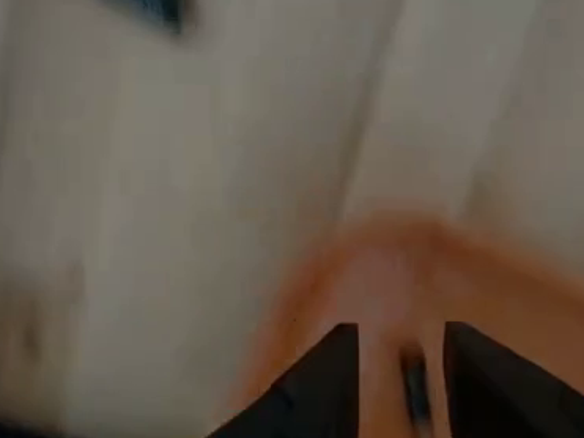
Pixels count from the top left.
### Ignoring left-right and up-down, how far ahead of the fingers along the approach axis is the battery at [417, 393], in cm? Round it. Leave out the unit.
9

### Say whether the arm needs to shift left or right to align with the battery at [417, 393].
right

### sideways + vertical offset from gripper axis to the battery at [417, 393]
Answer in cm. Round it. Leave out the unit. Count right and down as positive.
[2, 8]

